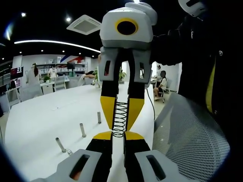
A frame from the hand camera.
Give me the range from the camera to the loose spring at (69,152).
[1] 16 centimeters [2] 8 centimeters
1
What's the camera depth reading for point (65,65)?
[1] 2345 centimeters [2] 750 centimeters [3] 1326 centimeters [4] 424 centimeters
4
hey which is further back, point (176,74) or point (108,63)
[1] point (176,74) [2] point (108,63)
1
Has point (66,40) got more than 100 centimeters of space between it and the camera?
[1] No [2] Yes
2
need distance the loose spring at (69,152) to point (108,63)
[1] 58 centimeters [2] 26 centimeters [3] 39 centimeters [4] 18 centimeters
2
